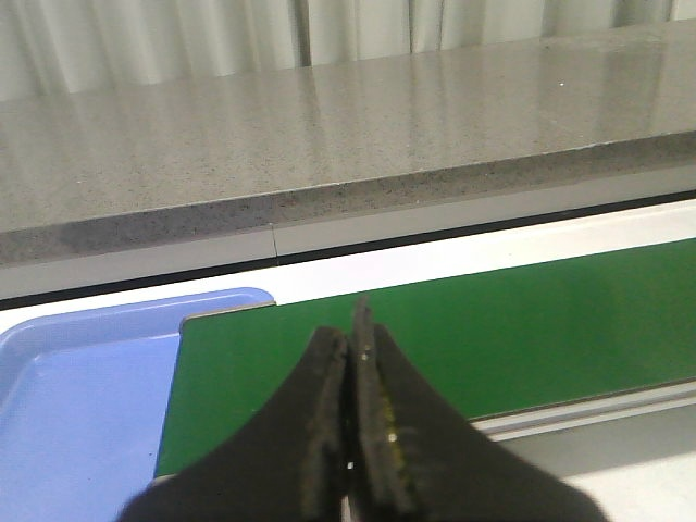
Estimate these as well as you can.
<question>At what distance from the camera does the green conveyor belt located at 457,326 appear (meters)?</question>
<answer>Around 0.40 m.</answer>
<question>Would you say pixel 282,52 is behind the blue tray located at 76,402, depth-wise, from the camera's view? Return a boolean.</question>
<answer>true</answer>
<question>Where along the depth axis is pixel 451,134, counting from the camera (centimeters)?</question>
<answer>Depth: 69 cm.</answer>
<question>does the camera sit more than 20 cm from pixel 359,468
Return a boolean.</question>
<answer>false</answer>
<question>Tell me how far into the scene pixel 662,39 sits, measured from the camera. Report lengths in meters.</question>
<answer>1.05 m or so.</answer>
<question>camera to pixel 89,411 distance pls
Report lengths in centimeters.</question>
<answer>Approximately 45 cm.</answer>
